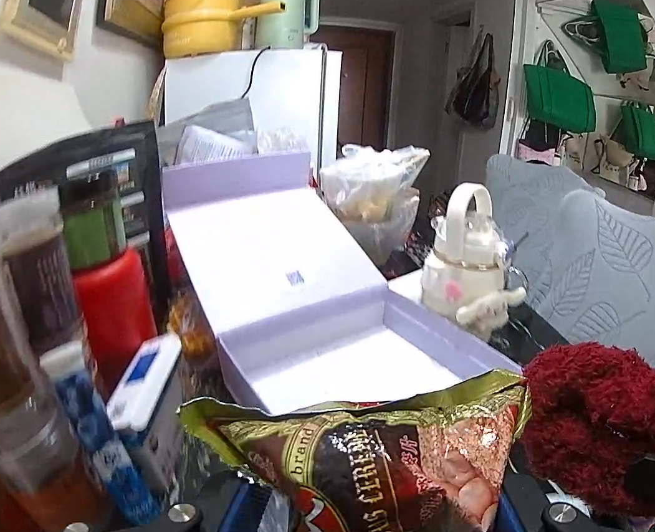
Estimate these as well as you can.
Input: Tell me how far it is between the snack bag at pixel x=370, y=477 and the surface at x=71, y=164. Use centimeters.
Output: Around 43.2 centimeters.
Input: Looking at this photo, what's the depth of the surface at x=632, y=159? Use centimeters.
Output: Around 185.4 centimeters.
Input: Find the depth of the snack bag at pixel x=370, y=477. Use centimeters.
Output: Around 7.1 centimeters.
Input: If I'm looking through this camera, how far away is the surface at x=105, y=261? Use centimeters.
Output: Around 29.5 centimeters.
